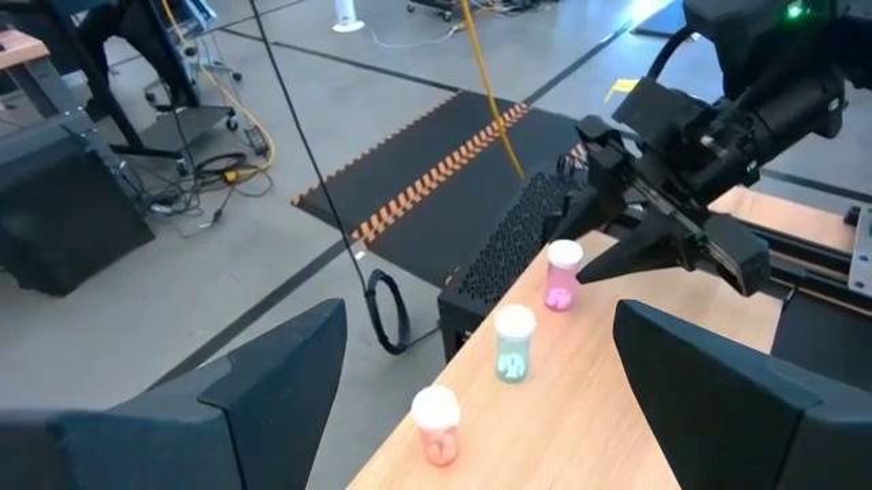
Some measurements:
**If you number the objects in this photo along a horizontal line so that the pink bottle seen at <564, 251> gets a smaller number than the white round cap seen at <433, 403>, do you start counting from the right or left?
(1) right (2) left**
1

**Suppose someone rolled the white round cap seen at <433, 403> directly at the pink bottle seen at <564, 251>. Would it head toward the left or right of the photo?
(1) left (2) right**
2

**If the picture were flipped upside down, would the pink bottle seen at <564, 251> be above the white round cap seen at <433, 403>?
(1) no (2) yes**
1

